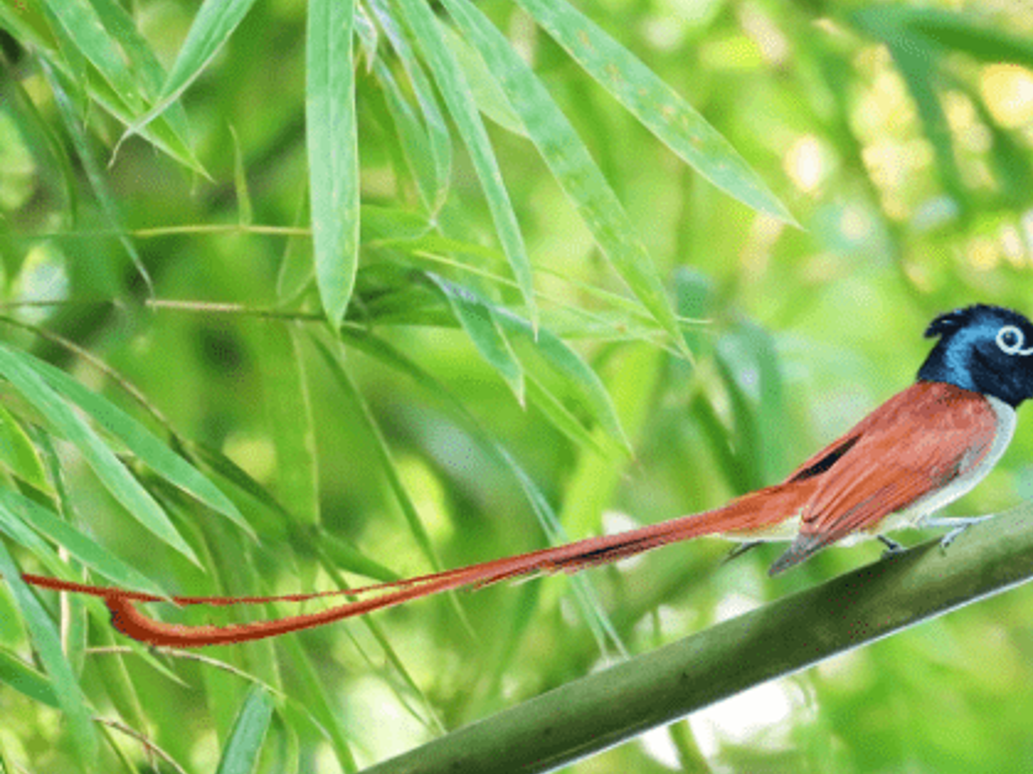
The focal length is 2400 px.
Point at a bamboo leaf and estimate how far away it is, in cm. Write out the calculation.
Location: (139, 439)
Endpoints: (13, 351), (252, 531)
Span in pixels = √((252 − 13)² + (531 − 351)²) = 299 px
Actual span ≈ 11.2 cm
Distance from the camera = focal length × actual span / span in pixels = 2400 × 11.2 / 299 = 89.9 cm
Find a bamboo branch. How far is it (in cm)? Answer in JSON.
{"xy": [797, 639], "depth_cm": 82.4}
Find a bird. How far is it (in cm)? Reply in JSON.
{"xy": [787, 511], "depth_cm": 84.9}
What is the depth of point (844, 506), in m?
0.84
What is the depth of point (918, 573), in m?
0.80
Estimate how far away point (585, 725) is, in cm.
84.4
